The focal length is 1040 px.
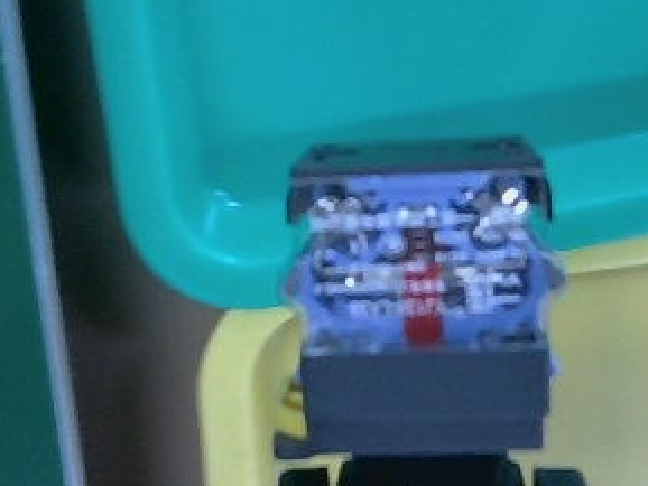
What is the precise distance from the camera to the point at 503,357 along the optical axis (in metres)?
0.13

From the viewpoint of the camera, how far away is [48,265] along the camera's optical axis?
24.0 centimetres

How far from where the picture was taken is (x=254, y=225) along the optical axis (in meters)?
0.30

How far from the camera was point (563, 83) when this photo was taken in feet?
1.04

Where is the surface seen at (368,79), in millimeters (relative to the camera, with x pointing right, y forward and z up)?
(13, 306, 49)

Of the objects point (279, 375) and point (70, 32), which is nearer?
point (70, 32)

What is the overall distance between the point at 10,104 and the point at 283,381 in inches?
5.36

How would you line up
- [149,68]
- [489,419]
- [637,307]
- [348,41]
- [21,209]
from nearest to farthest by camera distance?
[489,419], [21,209], [149,68], [348,41], [637,307]

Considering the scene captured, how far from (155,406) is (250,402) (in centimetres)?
4.0

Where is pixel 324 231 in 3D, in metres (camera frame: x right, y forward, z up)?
(0.000, 0.138, 0.002)

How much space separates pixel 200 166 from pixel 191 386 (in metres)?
0.07

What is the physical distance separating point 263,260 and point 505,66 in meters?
0.10

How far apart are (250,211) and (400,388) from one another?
0.18m

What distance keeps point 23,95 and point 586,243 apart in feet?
0.53

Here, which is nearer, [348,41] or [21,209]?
[21,209]

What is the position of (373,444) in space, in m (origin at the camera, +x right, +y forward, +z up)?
(0.006, 0.137, -0.026)

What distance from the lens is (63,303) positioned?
1.023 feet

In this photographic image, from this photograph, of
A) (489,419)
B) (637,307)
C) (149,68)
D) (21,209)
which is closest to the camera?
(489,419)

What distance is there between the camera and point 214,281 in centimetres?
28.5

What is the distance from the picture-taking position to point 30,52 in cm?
28.7

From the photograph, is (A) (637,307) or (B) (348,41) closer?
(B) (348,41)

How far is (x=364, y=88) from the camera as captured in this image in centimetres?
30.6

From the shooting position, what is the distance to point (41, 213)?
237mm
